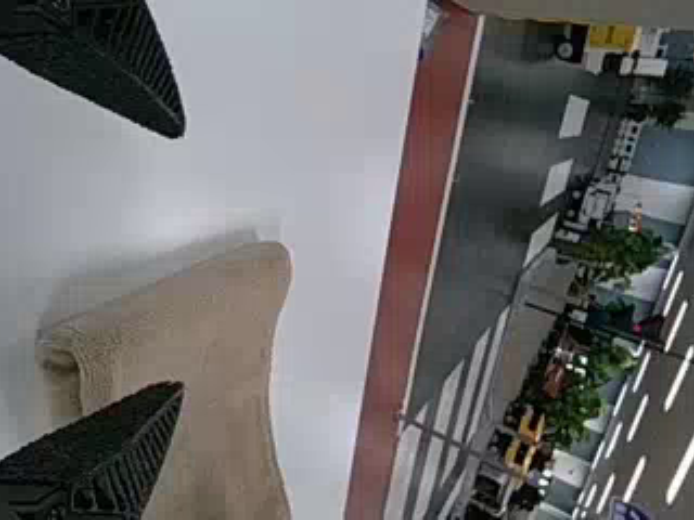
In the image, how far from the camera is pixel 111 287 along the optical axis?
306mm

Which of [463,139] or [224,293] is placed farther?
[463,139]

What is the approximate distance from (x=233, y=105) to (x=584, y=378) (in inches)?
428.18

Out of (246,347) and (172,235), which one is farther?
(246,347)

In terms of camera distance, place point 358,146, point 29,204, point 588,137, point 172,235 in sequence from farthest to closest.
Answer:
point 588,137 → point 358,146 → point 172,235 → point 29,204

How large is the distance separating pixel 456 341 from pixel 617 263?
4.971 meters

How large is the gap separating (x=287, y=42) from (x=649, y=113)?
13762 mm

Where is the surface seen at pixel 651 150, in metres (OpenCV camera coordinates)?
(8.012, -2.885, 11.819)

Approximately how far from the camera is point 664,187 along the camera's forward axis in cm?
1174.1

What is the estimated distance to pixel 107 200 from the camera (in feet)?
0.946

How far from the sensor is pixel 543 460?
8556 millimetres

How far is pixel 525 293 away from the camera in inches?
267.81

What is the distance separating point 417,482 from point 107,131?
508.2 centimetres

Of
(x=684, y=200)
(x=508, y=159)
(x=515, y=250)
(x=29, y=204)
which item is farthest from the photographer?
(x=684, y=200)

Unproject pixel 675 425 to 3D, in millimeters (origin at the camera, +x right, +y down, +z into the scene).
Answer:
(4872, 2465, 6649)

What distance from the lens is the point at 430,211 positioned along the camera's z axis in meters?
3.109

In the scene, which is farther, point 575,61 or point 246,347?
point 575,61

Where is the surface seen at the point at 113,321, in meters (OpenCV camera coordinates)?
(-0.144, 0.038, 0.297)

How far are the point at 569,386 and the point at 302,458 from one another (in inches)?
400.73

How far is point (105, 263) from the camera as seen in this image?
0.298 metres

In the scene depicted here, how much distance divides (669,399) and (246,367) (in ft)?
29.075

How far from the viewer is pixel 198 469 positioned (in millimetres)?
411

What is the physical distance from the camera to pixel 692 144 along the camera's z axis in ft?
37.198
